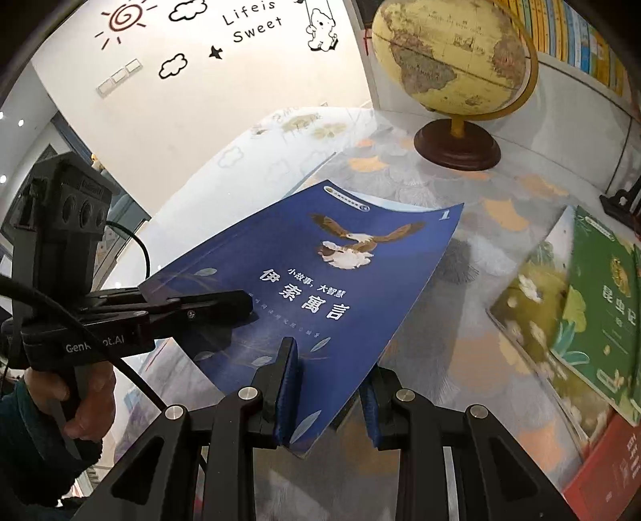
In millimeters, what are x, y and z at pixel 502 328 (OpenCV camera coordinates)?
(149, 39, 161)

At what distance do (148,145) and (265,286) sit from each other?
1.296m

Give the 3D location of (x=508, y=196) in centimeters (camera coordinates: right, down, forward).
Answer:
(22.7, -10.5, 22.4)

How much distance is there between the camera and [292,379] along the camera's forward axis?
0.092 metres

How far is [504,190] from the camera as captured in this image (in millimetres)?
229

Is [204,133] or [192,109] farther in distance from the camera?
[204,133]

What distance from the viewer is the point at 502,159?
26.0cm

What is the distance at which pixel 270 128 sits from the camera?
50.6 centimetres

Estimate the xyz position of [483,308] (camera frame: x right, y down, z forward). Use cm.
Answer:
(13.7, 2.2, 17.5)

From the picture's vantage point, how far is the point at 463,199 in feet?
0.780

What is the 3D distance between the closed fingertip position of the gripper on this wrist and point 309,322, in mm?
18

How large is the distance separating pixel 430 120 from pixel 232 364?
48.2cm

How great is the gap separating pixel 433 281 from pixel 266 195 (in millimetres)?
266

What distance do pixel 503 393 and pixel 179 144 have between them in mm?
1485

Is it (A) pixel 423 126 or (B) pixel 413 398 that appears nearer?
(B) pixel 413 398

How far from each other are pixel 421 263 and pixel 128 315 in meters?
0.168

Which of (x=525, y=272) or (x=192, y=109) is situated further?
(x=192, y=109)

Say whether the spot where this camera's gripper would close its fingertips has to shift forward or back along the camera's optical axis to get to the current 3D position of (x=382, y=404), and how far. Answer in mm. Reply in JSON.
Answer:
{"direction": "back", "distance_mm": 58}

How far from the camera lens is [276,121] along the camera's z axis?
526 millimetres

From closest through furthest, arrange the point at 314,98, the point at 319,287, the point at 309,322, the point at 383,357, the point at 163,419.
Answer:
the point at 163,419 < the point at 309,322 < the point at 319,287 < the point at 383,357 < the point at 314,98

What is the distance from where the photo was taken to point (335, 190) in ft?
0.821

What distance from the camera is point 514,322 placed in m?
0.158

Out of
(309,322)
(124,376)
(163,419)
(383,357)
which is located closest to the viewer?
(163,419)

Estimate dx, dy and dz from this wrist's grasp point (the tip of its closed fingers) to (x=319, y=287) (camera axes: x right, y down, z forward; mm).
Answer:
(-3, -33, 31)

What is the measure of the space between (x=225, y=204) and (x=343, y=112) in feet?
1.085

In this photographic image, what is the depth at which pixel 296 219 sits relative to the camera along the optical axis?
21.0 cm

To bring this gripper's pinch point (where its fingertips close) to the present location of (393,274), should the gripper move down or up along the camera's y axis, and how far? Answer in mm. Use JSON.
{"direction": "up", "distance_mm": 41}
